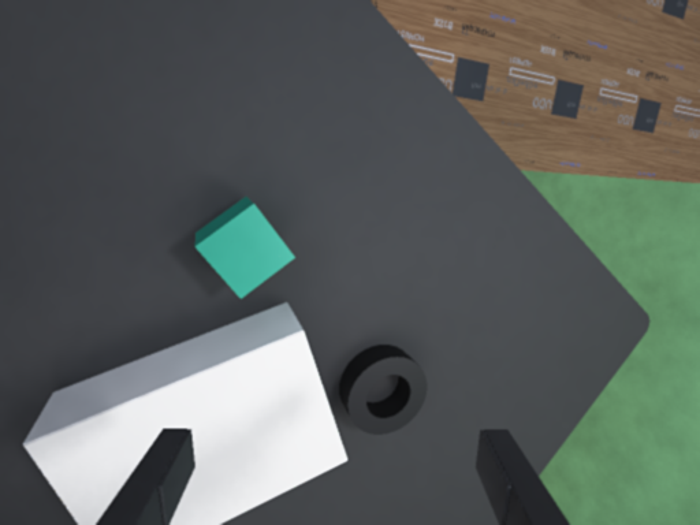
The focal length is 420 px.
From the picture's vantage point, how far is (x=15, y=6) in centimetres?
17.7

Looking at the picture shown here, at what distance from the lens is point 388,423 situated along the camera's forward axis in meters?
0.278

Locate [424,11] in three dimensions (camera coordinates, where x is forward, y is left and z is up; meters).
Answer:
(1.128, -0.202, 0.681)

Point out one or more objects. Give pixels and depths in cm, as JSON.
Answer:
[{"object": "block", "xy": [242, 246], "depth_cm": 20.1}, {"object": "box", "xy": [209, 391], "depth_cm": 20.4}]

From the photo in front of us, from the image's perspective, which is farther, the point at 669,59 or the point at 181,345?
the point at 669,59

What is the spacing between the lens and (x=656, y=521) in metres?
0.492

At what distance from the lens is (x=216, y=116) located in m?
0.213

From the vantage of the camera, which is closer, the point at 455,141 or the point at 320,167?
the point at 320,167

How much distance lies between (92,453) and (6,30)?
7.48 inches

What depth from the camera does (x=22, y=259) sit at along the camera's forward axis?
20.1 centimetres

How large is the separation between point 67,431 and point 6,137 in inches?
5.31

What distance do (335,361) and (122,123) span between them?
0.182 m

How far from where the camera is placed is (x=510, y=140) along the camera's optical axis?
1323mm

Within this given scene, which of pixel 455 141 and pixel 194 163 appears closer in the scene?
pixel 194 163

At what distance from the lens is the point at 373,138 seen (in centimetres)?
24.4

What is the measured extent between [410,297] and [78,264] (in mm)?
193

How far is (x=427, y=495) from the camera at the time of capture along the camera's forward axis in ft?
1.098

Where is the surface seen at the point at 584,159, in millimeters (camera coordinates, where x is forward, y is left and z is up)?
(1442, -814, 359)
